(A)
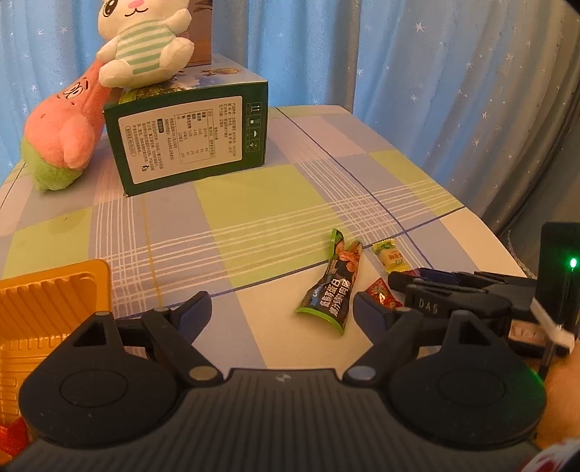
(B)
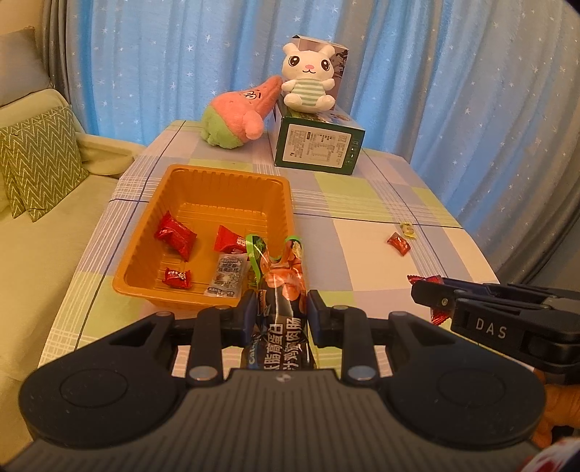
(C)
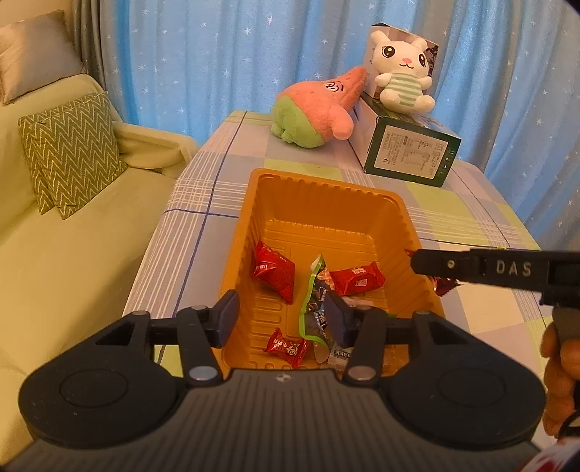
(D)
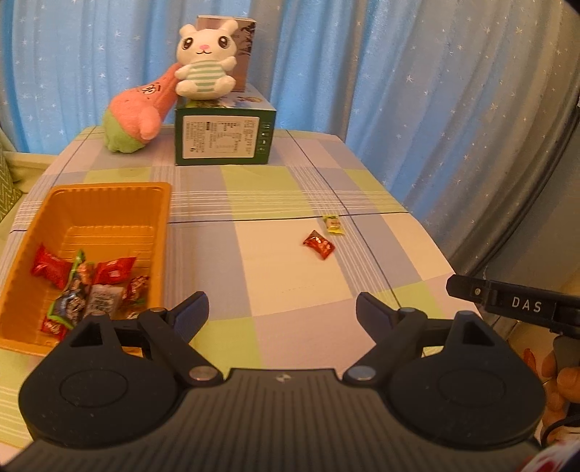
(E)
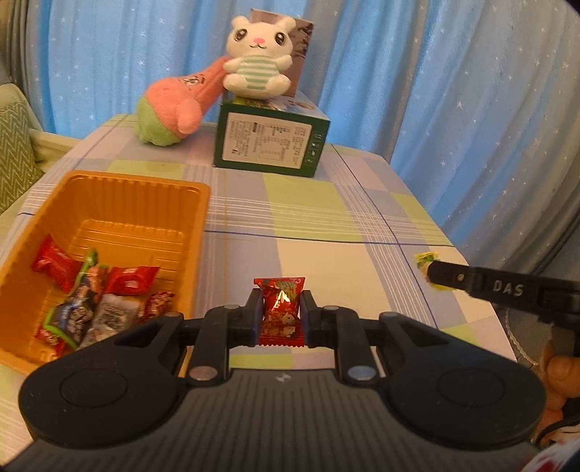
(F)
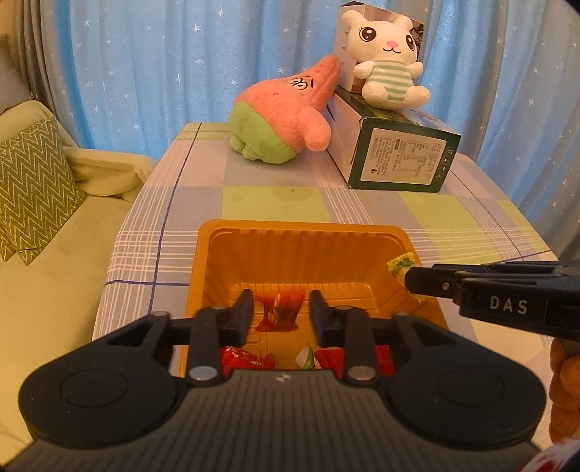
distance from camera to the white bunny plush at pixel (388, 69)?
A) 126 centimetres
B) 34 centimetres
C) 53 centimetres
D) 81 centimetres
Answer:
B
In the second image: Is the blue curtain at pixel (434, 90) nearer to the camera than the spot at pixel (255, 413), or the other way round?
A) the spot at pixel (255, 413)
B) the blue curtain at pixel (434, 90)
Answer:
A
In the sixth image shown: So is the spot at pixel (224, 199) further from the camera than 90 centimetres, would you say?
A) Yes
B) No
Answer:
B
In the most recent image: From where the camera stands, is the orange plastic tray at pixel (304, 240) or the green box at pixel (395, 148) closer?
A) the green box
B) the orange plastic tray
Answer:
B
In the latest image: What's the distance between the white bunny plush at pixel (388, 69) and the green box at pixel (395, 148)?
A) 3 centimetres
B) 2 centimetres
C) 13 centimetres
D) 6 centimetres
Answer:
C
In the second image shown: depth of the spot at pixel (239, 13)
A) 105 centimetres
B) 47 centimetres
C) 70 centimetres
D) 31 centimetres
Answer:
C
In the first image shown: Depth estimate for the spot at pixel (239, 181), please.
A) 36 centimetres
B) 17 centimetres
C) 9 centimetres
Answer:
A
